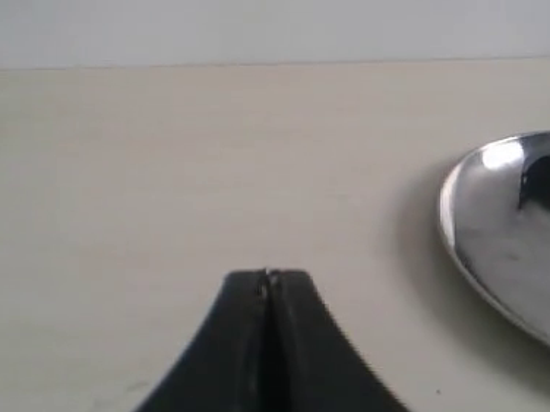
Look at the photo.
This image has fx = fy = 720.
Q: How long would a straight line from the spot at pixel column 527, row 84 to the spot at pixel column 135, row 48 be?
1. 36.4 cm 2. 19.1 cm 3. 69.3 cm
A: 1. 36.4 cm
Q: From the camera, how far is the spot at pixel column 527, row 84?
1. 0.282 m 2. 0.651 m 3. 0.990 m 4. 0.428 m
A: 2. 0.651 m
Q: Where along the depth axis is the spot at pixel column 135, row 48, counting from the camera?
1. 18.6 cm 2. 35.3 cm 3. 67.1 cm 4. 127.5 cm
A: 3. 67.1 cm
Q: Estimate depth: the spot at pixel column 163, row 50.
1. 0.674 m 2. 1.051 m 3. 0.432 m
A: 1. 0.674 m
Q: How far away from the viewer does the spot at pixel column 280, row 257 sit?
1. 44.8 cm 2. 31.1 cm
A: 1. 44.8 cm
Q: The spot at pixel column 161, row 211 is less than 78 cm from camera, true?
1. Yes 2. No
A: 1. Yes
